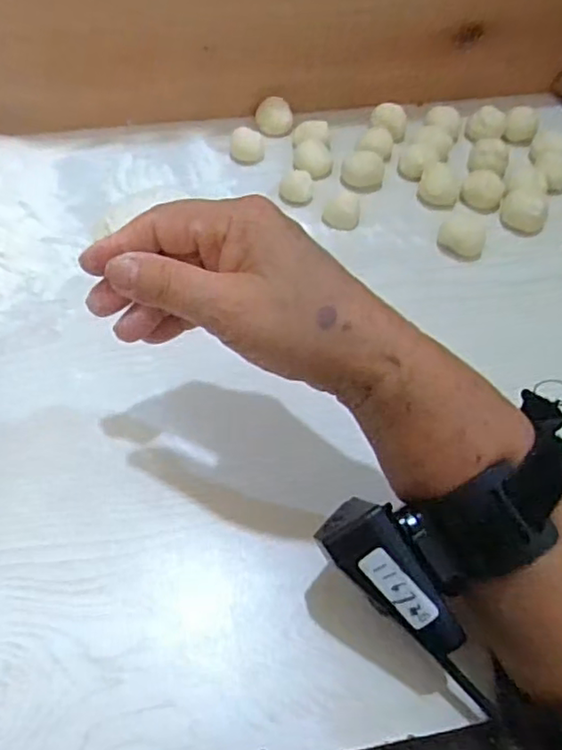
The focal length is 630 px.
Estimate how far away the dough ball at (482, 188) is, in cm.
47.3
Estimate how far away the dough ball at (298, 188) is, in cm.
47.3
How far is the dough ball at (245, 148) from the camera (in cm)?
49.7
